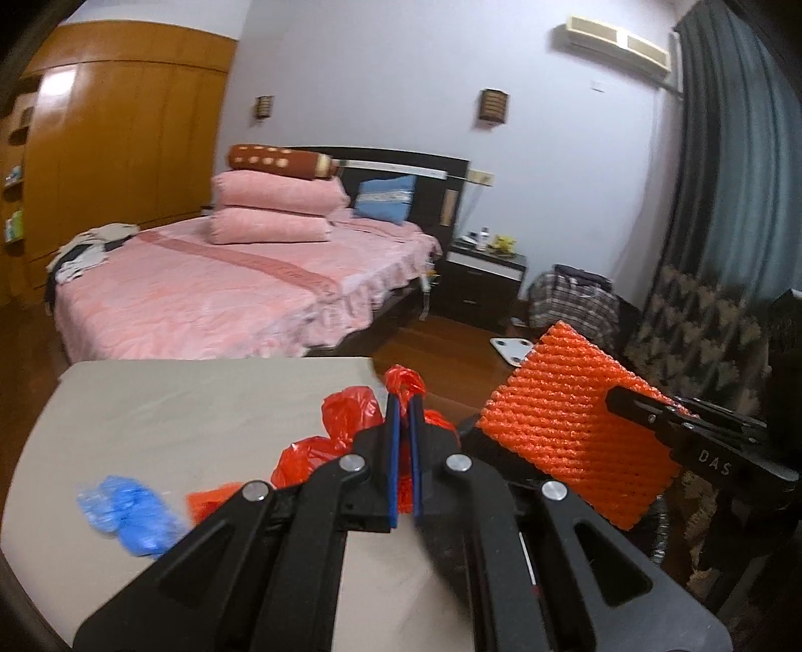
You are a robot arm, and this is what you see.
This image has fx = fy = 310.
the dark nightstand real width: 1.6ft
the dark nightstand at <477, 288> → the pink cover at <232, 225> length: 4.6ft
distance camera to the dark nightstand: 6.0ft
